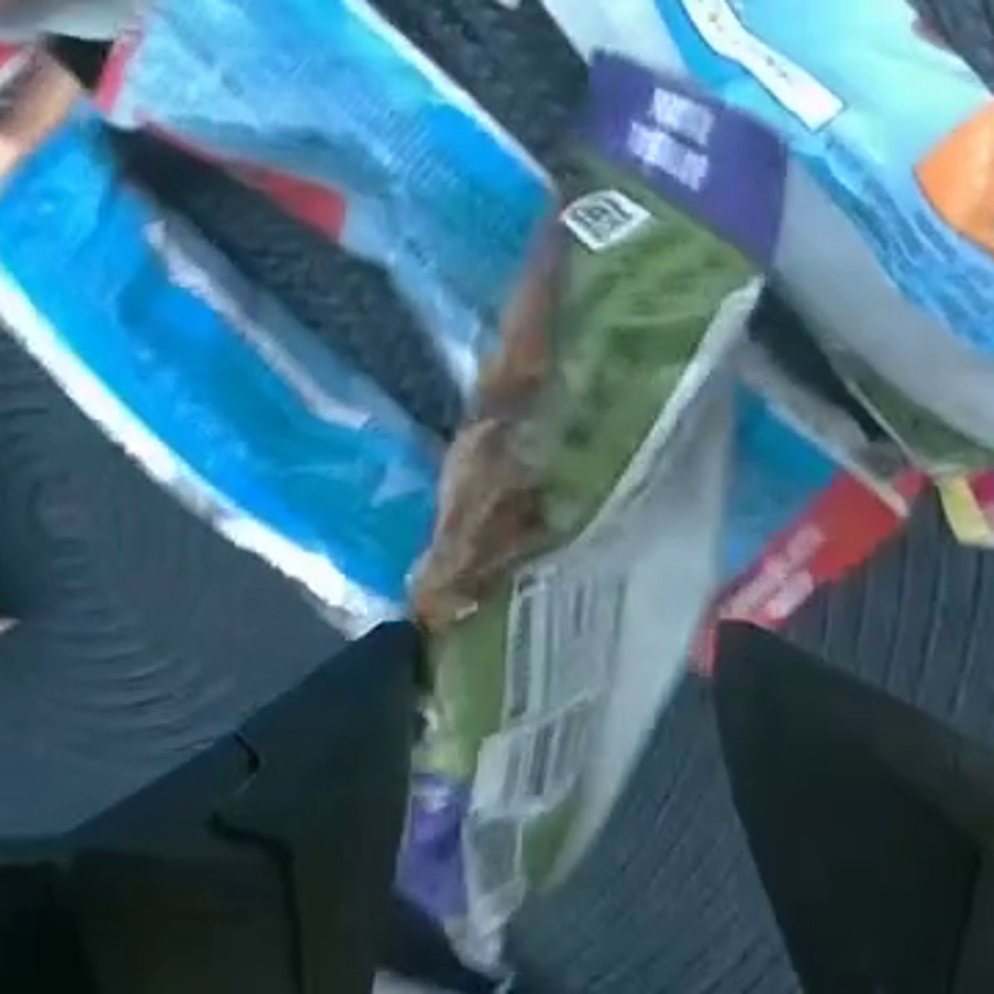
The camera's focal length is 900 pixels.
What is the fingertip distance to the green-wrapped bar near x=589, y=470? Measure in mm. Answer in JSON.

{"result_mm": 26}

